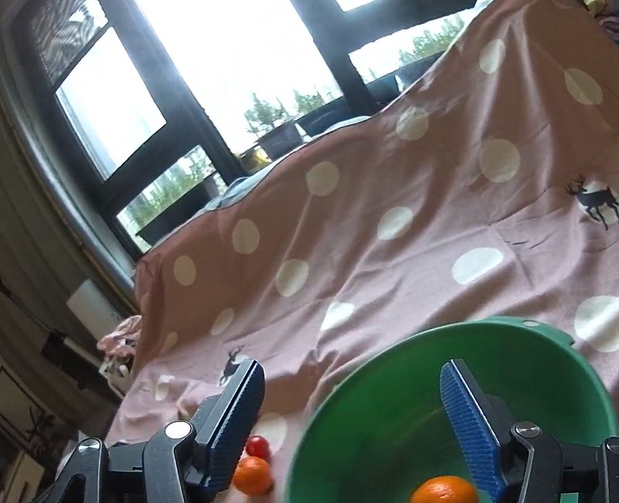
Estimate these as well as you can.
Is it the case that the surface at (459,502) is closer to the camera than the green plastic bowl at pixel (592,383)?
A. Yes B. No
B
the surface at (374,74) further from lens than the surface at (520,430)
A. No B. Yes
B
Depth of the surface at (190,161) from the viewer?
A. 25.9 inches B. 52.5 inches
B
What is the depth separation between the surface at (553,247) and the surface at (71,241), the farther of the two?
A. 10.1 inches B. 33.3 inches C. 18.3 inches
B
How far away does the surface at (550,451) sit from the point where this was shot?
A. 1.1 inches B. 0.6 inches C. 2.1 inches
C
What is the distance between the surface at (459,502) and the green plastic bowl at pixel (592,383), measured point to point?
A. 4.1 inches B. 7.8 inches
A
